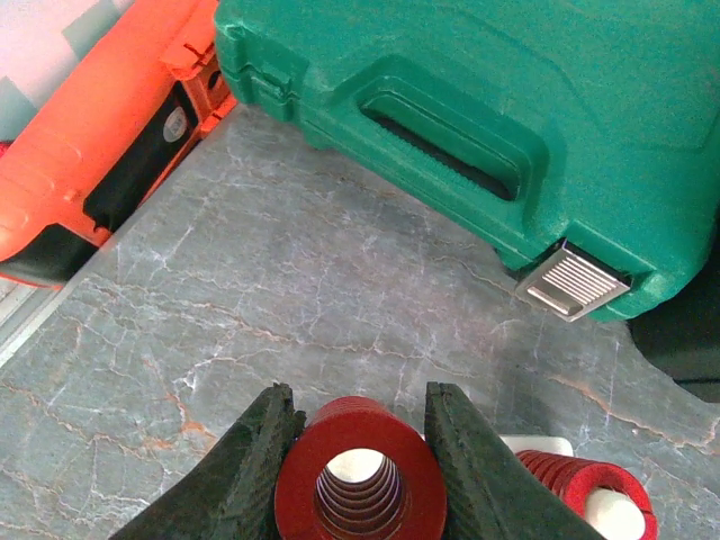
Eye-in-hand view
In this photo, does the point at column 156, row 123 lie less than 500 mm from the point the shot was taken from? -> yep
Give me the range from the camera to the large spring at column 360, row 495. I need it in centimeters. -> It's 9.0 cm away.
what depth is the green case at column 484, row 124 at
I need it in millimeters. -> Somewhere near 205 mm.
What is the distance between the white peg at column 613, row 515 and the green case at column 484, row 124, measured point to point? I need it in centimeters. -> About 16.3 cm apart.
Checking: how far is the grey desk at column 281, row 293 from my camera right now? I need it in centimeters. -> Roughly 21.4 cm.
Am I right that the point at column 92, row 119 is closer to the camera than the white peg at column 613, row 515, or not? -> nope
